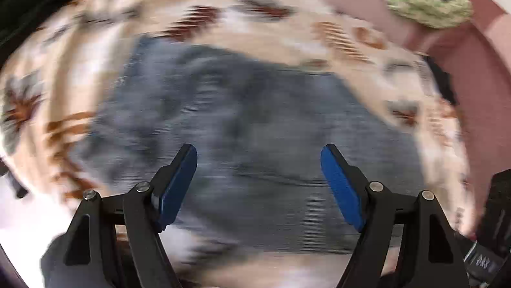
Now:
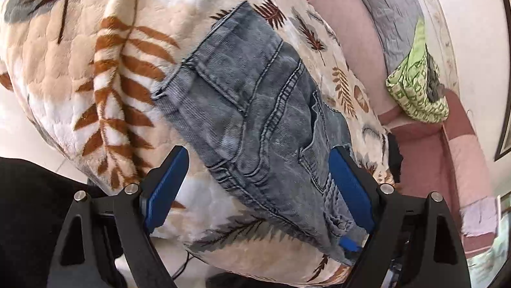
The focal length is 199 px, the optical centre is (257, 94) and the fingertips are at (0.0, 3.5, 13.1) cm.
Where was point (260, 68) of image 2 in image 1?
[162, 93]
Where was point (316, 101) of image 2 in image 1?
[266, 85]
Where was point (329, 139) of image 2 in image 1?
[321, 112]
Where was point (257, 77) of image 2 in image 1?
[160, 104]
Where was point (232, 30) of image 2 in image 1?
[132, 73]
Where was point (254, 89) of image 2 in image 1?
[156, 119]
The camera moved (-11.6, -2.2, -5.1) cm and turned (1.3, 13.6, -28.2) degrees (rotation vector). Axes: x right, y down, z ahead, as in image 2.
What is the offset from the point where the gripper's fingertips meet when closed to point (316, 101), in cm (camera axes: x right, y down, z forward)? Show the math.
Same point in image 1: (266, 85)
Lens distortion: small
Without the rotation = (266, 85) rotated by (-1.3, -13.6, 28.2) degrees = (222, 83)
Parallax in x = 222 − 316 = -94 px
Pixels from centre = 222 − 257 = -35 px
Depth = (focal length × move right − pixels from centre × move ahead) / parallax = (199 × (-11.6) − (-35) × (-5.1)) / (-94) = (-2308.4 − 178.5) / (-94) = -2486.9 / (-94) = 26.5 cm
Right of the camera ≈ 8.1 cm
Down from the camera ≈ 1.0 cm
From the fingertips = (right, down, depth) − fingertips = (8.1, 1.0, 26.5) − (0.0, 3.5, 13.1) = (8.1, -2.5, 13.4) cm
Would the fingertips close on that exact spot? no
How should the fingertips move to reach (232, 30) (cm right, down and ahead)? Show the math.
Same point in image 1: (132, 73)
Lens distortion: too large to triangulate
Depth ≈ 18.7 cm
Right of the camera ≈ -2.4 cm
Down from the camera ≈ -6.2 cm
From the fingertips = (right, down, depth) − fingertips = (-2.4, -6.2, 18.7) − (0.0, 3.5, 13.1) = (-2.4, -9.7, 5.6) cm
Would the fingertips close on that exact spot? no
